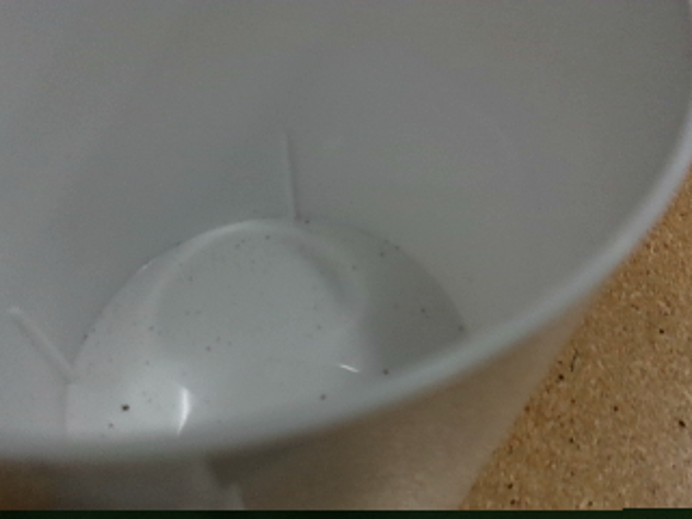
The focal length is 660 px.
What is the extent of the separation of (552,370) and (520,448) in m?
0.027

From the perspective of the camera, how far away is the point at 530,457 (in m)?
0.182

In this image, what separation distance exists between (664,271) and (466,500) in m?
0.107

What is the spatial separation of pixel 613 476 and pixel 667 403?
30 mm

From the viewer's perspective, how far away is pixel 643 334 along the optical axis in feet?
0.681

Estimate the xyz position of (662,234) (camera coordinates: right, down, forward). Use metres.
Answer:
(0.107, -0.008, 0.232)

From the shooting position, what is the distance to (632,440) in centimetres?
18.7

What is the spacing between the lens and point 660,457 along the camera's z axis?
184mm

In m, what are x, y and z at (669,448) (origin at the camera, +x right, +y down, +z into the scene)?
(0.087, 0.053, 0.186)

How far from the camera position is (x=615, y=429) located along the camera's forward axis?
0.188 meters

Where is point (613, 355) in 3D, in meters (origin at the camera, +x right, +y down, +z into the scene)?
(0.078, 0.029, 0.202)

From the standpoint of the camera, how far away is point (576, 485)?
17.8 centimetres

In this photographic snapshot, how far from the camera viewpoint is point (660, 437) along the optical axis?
0.187 metres

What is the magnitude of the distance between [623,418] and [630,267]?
0.183 ft

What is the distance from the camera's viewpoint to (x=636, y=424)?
0.189 metres

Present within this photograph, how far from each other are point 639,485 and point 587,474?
0.014 meters

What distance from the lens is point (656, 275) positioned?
0.726 ft
